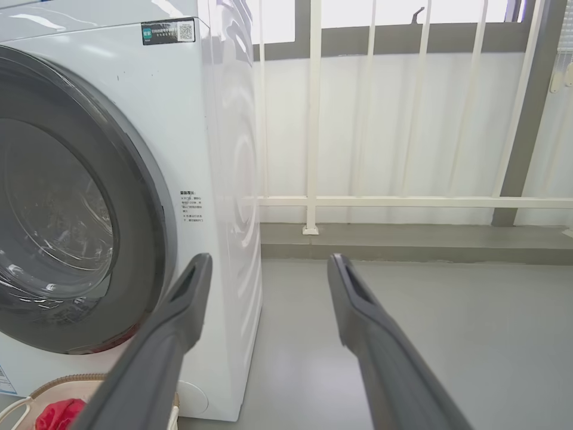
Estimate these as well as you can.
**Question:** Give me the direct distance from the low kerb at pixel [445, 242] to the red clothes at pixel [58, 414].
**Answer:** Approximately 1259 mm.

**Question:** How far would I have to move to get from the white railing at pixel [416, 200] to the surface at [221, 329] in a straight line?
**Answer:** Approximately 998 mm.

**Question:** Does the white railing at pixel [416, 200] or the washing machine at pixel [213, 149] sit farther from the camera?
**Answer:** The white railing.

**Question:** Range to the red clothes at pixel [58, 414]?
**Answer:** Approximately 380 mm.

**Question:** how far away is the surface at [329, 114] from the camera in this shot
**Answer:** Approximately 1159 mm.

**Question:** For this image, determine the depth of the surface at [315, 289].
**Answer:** Approximately 972 mm.

